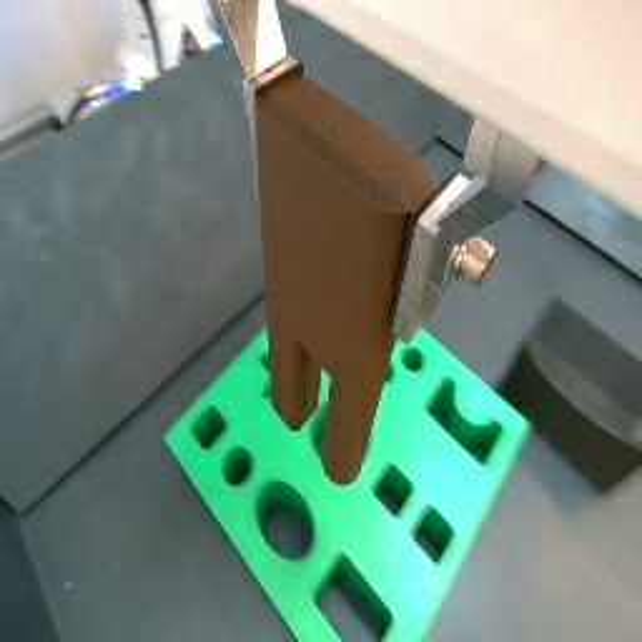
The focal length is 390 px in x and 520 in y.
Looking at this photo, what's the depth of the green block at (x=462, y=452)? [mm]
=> 339
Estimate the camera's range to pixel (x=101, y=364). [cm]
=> 38.8
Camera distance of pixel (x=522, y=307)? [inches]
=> 18.7
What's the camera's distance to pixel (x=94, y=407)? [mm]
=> 388
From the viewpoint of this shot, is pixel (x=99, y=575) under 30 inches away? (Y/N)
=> Y.
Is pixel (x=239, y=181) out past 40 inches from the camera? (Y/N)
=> N.
